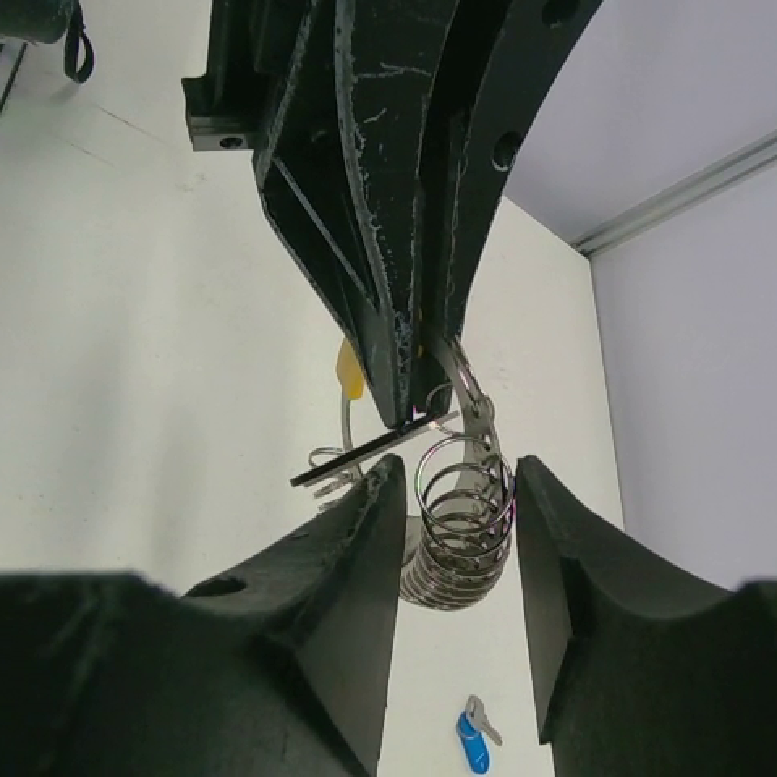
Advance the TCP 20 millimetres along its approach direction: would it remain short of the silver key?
Yes.

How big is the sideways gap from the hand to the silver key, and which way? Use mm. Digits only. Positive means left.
-7

